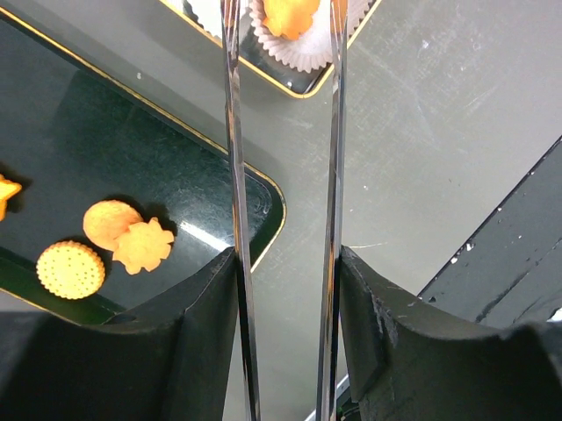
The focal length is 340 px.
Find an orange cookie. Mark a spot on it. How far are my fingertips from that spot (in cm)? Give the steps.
Where the fingertips would meet: pixel (287, 255), depth ≈ 14.9 cm
Orange cookie: pixel (290, 13), depth ≈ 20.8 cm
Forward = object depth - fingertip depth = 20.8 - 14.9 = 5.9 cm
Right of the fingertips ≈ 0.2 cm
Down from the fingertips ≈ -14.0 cm
Straight-line distance = sqrt(forward^2 + right^2 + down^2) = sqrt(5.9^2 + 0.2^2 + (-14.0)^2) = 15.2 cm
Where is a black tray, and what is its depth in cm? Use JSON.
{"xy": [176, 149], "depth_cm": 25.0}
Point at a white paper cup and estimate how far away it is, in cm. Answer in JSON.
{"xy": [303, 48], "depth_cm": 22.2}
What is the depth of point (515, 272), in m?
0.296
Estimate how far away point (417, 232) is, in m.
0.284
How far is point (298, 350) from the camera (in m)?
0.313
